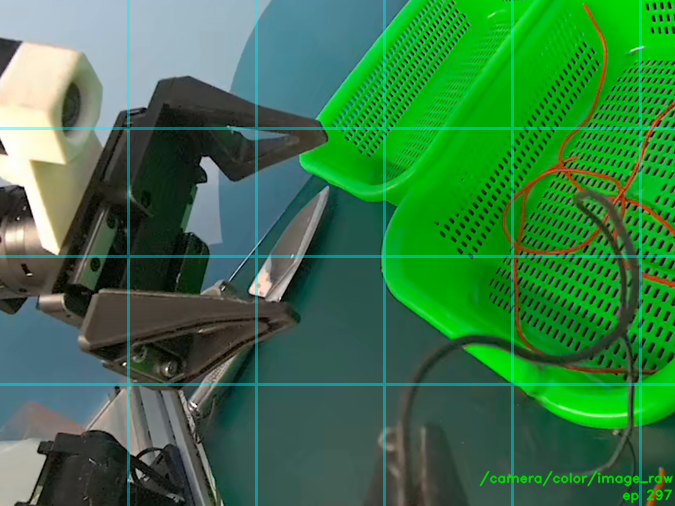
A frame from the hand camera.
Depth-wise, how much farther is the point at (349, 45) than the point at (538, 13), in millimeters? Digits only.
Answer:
386
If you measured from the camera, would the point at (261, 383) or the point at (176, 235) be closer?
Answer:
point at (176, 235)
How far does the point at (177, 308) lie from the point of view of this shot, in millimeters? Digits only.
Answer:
230
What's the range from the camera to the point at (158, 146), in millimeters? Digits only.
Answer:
255
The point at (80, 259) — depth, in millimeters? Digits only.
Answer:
226
